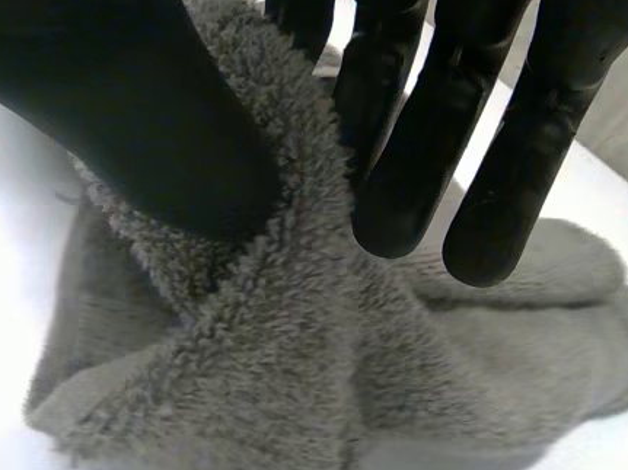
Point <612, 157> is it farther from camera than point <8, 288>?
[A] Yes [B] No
[A] Yes
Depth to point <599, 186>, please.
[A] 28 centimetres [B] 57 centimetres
[B] 57 centimetres
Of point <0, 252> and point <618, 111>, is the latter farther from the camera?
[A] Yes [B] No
[A] Yes
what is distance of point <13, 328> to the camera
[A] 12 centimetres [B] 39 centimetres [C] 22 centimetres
[C] 22 centimetres
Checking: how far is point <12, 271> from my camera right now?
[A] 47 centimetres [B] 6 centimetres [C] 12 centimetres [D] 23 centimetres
[D] 23 centimetres
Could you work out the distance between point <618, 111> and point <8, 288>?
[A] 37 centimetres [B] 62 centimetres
[B] 62 centimetres
